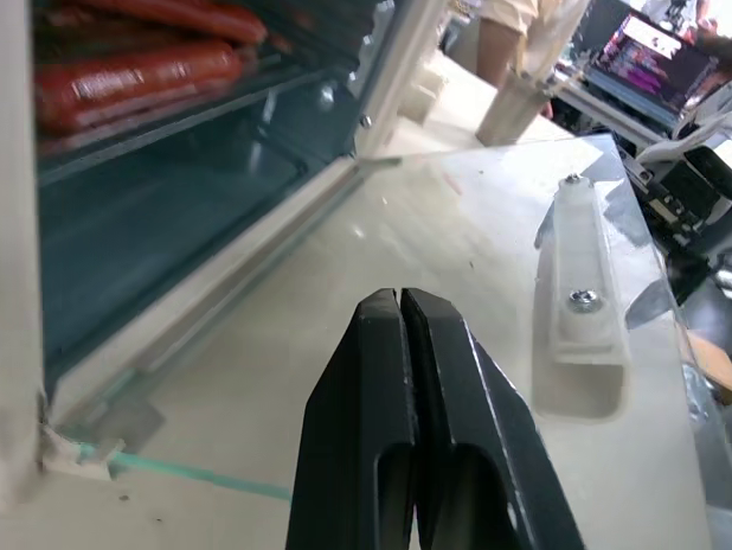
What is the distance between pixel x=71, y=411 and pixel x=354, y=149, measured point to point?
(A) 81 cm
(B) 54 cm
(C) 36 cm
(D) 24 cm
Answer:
(D)
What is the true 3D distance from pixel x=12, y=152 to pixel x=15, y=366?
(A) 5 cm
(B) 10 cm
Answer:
(A)
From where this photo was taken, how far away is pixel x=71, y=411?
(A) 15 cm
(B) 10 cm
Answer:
(A)
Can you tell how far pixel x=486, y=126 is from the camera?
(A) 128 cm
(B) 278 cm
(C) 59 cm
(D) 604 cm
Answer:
(C)
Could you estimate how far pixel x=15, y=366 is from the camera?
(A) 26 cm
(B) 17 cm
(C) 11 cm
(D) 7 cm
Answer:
(C)
